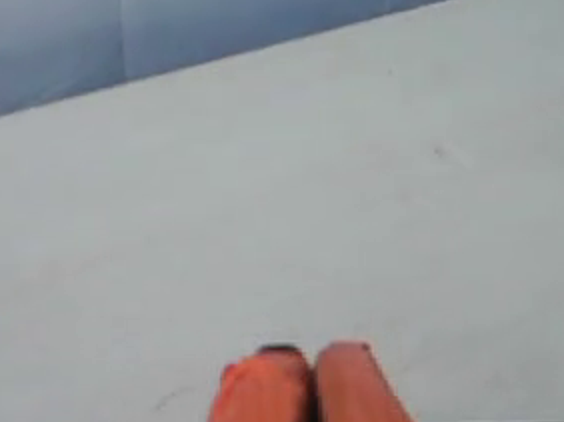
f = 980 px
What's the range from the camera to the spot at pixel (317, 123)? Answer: 0.695 metres
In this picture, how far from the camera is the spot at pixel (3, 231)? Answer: 0.577 metres
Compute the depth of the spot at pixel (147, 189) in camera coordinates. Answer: 0.619 metres
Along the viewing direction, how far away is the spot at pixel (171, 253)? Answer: 0.571 metres
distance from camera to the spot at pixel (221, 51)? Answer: 0.812 metres
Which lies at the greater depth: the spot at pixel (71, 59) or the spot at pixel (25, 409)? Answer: The spot at pixel (71, 59)
